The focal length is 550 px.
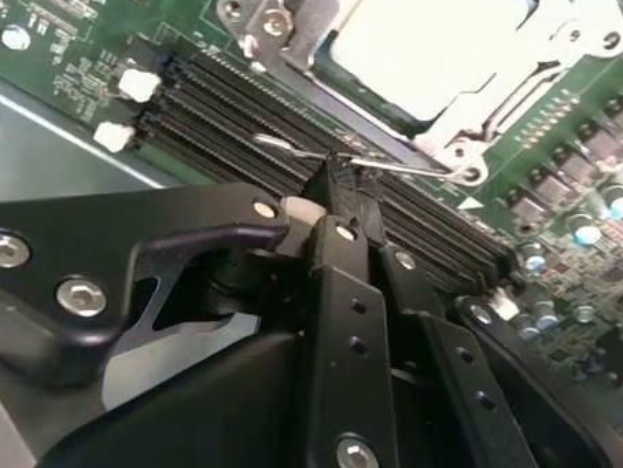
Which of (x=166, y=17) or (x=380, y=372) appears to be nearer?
(x=380, y=372)

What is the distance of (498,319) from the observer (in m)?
0.121

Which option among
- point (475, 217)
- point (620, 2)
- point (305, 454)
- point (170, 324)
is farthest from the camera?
point (475, 217)

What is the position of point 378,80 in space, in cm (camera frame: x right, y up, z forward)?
(1.9, 4.5, 15.8)

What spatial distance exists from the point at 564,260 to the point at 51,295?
0.618 feet

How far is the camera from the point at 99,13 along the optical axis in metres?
0.159

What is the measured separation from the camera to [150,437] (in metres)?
0.061

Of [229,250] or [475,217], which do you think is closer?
[229,250]

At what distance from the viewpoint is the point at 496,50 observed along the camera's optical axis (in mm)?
152

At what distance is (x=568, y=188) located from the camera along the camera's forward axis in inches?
7.06

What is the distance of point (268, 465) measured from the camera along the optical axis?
0.065 m

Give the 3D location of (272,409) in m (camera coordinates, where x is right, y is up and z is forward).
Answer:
(-0.005, -0.023, 0.073)

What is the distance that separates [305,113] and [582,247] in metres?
0.114

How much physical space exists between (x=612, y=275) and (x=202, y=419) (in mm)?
191

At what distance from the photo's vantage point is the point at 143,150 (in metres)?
0.185

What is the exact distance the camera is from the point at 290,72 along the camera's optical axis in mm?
164

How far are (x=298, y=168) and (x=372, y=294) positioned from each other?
3.70 inches

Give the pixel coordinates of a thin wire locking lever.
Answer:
[416, 166]

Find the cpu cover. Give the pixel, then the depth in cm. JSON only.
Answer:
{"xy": [283, 17], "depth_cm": 15.2}
